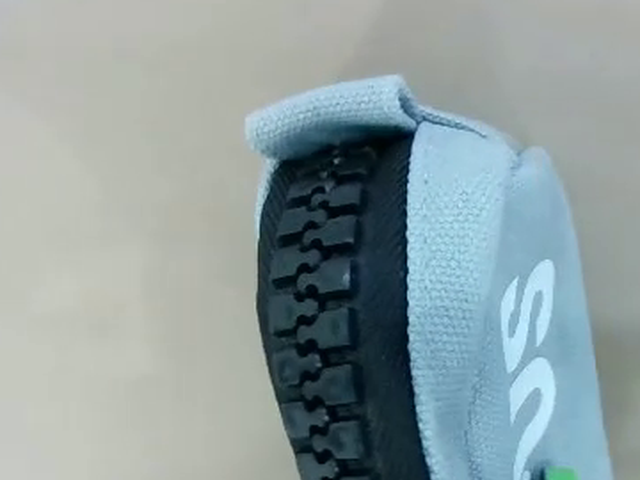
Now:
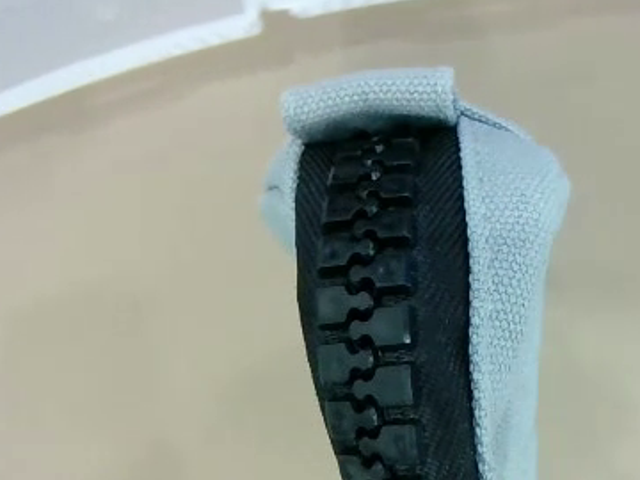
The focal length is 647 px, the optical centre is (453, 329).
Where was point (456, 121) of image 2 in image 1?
on the gripper
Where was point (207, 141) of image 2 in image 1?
[267, 44]
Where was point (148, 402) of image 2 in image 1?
[34, 452]
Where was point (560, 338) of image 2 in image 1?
out of view
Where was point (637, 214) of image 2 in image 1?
out of view
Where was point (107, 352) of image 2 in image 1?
out of view
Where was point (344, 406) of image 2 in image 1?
on the gripper
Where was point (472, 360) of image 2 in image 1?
on the gripper
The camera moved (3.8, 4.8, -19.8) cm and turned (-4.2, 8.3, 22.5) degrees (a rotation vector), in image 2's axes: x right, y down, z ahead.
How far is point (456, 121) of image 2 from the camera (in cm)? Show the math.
Match in image 1: it moves with the camera, so can't triangulate
Estimated depth ~ 8.9 cm
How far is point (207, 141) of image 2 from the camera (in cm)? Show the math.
Match in image 1: (267, 44)
Lens distortion: too large to triangulate
Estimated depth ~ 35.1 cm
